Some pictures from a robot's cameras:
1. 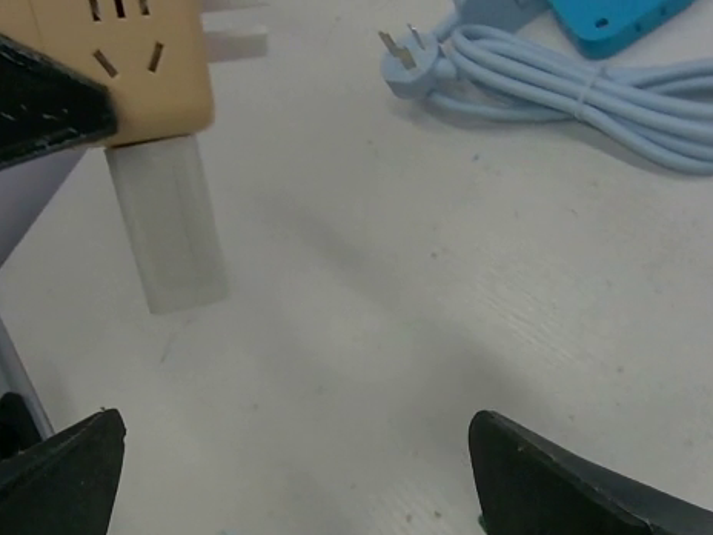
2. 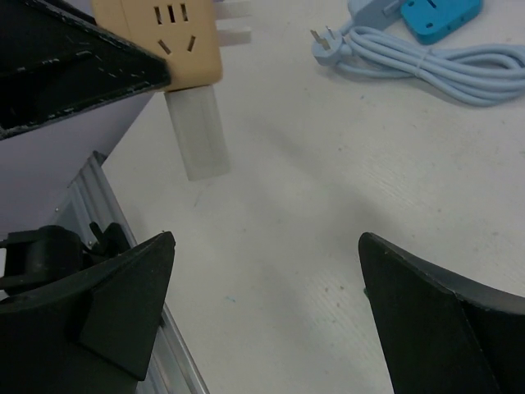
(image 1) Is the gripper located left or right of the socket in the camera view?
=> right
